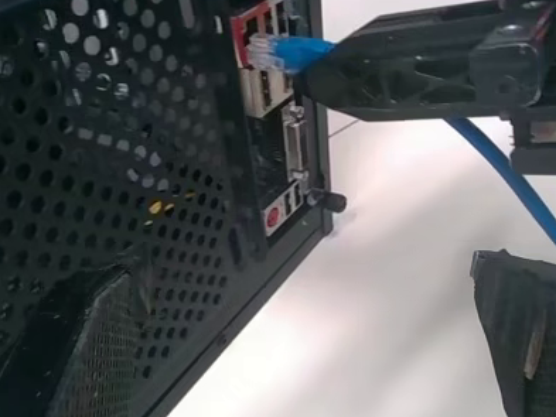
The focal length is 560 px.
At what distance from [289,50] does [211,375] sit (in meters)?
0.141

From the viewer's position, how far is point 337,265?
0.953ft

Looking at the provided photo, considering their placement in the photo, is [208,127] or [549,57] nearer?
[549,57]

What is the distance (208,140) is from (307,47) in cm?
4.6

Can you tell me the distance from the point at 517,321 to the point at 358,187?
0.832 feet

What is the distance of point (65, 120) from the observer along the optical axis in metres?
0.148

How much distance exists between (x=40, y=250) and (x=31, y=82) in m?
0.045

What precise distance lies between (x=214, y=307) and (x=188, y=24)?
11.6 centimetres

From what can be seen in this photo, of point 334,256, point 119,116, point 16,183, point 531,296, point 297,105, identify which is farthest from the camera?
point 334,256

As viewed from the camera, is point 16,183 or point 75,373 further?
point 16,183

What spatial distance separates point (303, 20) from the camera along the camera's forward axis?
0.230 metres

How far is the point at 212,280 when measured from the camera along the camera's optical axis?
8.99 inches

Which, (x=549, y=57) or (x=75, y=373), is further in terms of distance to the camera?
(x=549, y=57)

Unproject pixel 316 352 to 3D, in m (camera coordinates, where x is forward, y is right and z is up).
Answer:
(0.247, 0.017, -0.064)

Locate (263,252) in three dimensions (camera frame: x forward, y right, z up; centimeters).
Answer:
(25.6, -0.6, -2.0)

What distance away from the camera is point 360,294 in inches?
10.71

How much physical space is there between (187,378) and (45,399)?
0.180 m

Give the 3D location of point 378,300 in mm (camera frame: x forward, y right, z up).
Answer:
(268, 48, -44)

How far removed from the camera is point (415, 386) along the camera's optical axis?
226 millimetres

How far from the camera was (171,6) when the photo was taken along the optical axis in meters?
0.167

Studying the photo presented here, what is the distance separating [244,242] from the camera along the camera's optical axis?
0.240 meters

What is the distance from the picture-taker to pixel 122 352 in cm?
8.8

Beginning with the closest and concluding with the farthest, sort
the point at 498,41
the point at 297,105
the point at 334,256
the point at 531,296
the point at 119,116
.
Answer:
the point at 531,296
the point at 498,41
the point at 119,116
the point at 297,105
the point at 334,256
